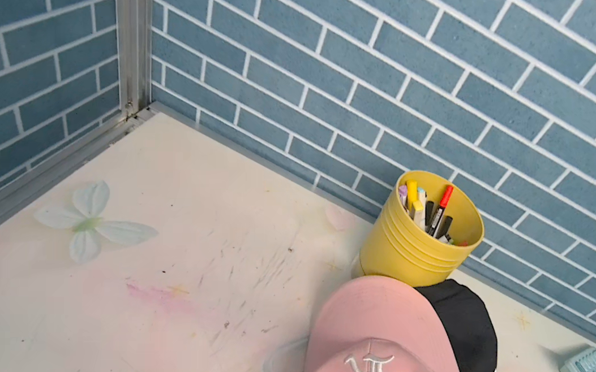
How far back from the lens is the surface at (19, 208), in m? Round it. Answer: 0.47 m.
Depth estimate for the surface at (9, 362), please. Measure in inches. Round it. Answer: 14 in.
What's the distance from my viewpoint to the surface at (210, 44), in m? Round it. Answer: 0.55 m.
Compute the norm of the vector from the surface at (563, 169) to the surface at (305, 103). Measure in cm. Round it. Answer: 37 cm.
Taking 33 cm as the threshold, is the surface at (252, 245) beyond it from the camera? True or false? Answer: True.
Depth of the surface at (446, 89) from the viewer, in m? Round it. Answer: 0.47 m.
